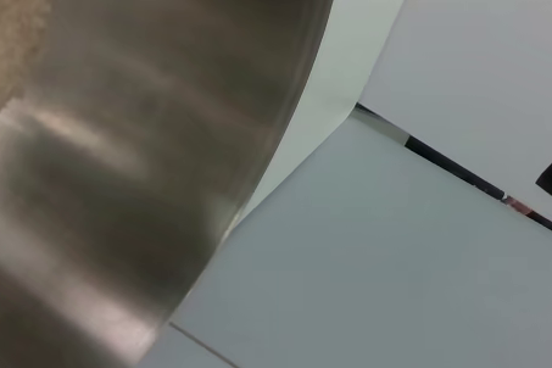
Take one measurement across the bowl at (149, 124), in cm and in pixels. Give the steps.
Real size ≈ 9.3 cm
Edge pixels: (13, 101), (254, 187)
Size in the image = √((254 − 13)² + (187 − 101)²) = 256 px
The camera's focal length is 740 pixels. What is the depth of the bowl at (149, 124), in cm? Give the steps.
Depth = focal length × real size / size in the image = 740 × 9.3 / 256 = 26.9 cm
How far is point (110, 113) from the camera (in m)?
0.281
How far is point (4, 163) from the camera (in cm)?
27.6
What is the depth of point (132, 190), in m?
0.286
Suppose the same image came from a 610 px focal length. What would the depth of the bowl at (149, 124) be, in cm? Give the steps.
Depth = focal length × real size / size in the image = 610 × 9.3 / 256 = 22.2 cm
